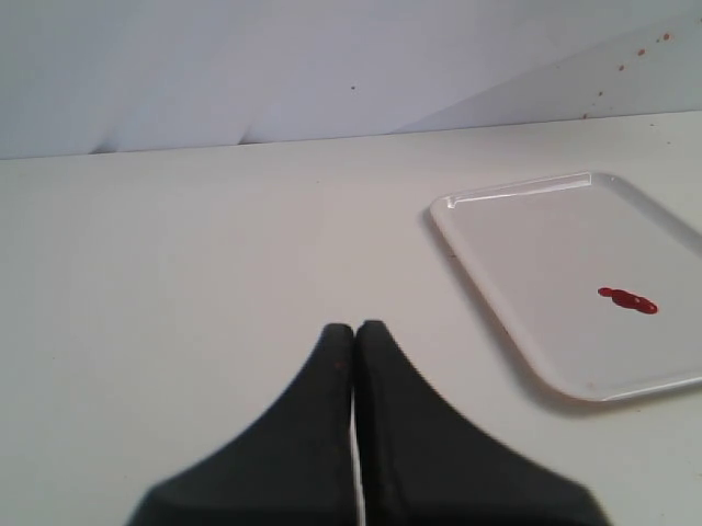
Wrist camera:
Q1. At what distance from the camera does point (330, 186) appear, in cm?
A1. about 54.5 cm

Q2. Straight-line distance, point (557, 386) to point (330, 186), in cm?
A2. about 30.0 cm

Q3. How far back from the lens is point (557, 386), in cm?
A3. about 32.0 cm

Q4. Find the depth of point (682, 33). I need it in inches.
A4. about 23.9 in

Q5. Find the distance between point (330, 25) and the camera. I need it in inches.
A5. about 22.0 in

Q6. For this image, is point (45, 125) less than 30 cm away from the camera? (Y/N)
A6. N

